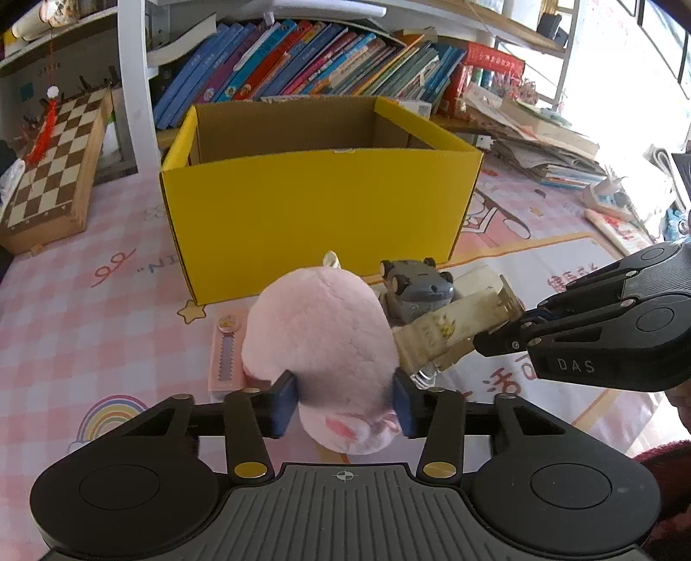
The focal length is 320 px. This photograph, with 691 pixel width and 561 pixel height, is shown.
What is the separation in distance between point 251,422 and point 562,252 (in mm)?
429

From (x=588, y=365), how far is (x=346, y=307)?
10.6 cm

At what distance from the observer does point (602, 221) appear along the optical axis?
1.407 feet

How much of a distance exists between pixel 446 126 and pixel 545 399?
0.588 metres

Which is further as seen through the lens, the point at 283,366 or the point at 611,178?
the point at 611,178

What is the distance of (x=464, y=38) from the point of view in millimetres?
665

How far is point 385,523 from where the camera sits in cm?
4.6

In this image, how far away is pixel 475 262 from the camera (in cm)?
31.6

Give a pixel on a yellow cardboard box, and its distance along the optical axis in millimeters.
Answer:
(320, 216), 221 millimeters

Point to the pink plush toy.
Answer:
[322, 345]

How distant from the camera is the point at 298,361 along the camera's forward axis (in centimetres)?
13.6

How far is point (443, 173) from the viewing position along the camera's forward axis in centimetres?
22.6

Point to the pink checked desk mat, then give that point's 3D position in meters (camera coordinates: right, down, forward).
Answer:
(87,302), at (-0.243, 0.004, 0.230)

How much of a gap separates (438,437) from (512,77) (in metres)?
0.909

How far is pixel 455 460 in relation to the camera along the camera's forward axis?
0.063 meters

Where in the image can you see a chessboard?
(56, 160)

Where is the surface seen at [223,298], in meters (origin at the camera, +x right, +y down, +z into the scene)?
(-0.099, 0.000, 0.246)

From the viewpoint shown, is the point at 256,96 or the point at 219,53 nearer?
the point at 219,53

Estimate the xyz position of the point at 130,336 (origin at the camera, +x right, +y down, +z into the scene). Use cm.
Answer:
(-17.1, 3.1, 21.3)

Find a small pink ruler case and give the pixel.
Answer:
(226, 356)

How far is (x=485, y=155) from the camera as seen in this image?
59.2 centimetres

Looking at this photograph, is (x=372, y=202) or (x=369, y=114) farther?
(x=369, y=114)
